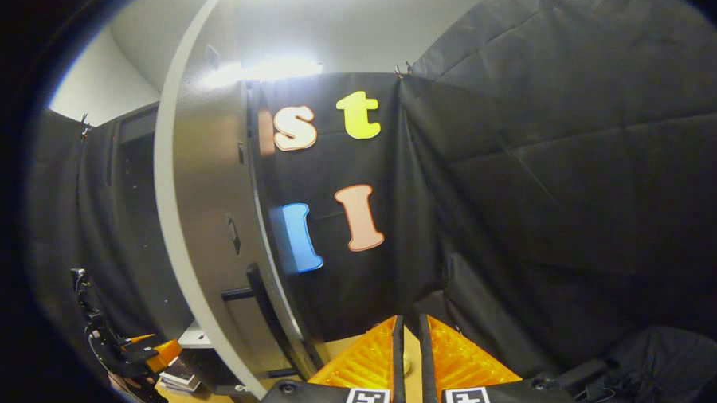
Operator: what is distance between the surface at (401, 218) and the surface at (557, 316)
(Unit: inches)
Robot: 30.3 inches.
Operator: Is it the surface at (269, 251) or the surface at (327, 174) that's farther from the camera?
Robot: The surface at (327, 174).
Operator: As seen in the photo, which lies farther from the camera: the surface at (553, 91) or the surface at (373, 182)?
Robot: The surface at (373, 182).
Operator: How far does the surface at (373, 182) sit from the surface at (413, 276)? (Unit: inches)
Robot: 20.1 inches.
Operator: From the camera, how far is the surface at (401, 218)? (Unit: inches)
Robot: 43.2 inches.
